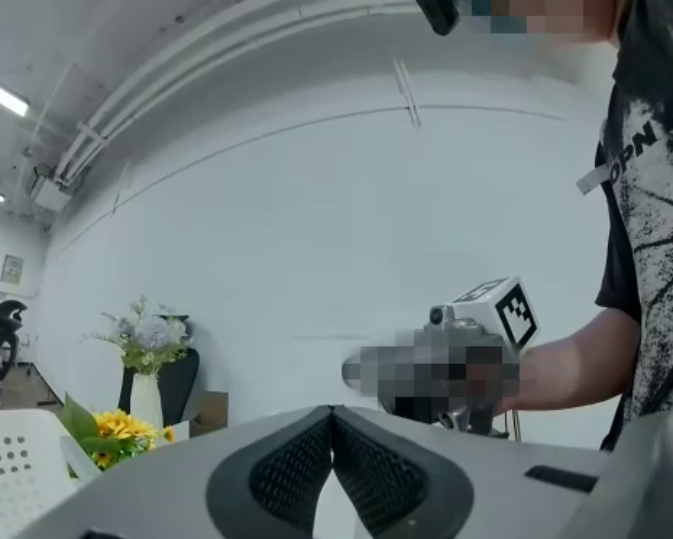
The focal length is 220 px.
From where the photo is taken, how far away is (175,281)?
1041mm

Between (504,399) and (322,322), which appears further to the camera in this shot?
(322,322)

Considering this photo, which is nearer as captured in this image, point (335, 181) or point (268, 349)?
point (268, 349)

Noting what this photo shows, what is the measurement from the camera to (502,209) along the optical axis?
77.2 centimetres

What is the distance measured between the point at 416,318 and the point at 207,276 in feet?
3.16

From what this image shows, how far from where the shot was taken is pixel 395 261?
80.6 cm

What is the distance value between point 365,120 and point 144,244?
158.3cm

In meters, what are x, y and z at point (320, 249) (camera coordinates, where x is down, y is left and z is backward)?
(-0.080, 0.064, -0.886)

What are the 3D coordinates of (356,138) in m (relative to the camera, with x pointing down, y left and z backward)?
(-0.644, -0.101, -1.010)

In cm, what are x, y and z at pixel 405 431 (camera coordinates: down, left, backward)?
(6.0, -2.7, -6.8)

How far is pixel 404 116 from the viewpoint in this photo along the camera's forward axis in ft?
3.25

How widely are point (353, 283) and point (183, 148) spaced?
1701mm

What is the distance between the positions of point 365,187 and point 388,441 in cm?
95.8

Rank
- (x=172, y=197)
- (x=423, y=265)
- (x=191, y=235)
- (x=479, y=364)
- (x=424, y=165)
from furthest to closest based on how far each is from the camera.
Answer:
(x=172, y=197) > (x=191, y=235) > (x=424, y=165) > (x=423, y=265) > (x=479, y=364)

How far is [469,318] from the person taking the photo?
7.54 inches

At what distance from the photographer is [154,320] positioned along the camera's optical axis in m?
0.32

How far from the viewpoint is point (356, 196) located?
0.92m

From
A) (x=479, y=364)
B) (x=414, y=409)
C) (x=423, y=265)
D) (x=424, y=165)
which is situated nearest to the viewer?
(x=479, y=364)

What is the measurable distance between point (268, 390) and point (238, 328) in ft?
0.98

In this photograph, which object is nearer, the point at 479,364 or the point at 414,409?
the point at 479,364

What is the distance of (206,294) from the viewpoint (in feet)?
3.15

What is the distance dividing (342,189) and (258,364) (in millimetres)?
825

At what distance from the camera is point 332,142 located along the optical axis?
103.5 centimetres
